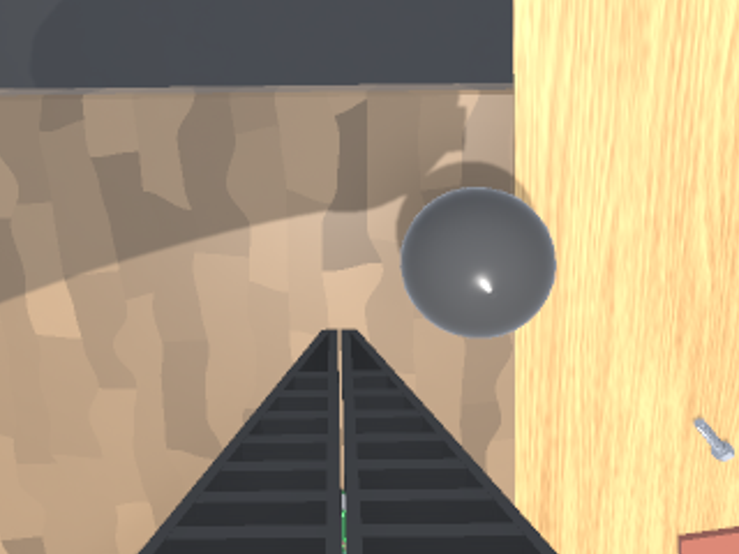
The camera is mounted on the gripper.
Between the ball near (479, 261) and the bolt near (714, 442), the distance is 19.7 cm.
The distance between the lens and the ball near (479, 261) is 24.8 cm.
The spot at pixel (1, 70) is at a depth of 112.6 cm.
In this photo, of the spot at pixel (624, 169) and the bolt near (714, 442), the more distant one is the bolt near (714, 442).
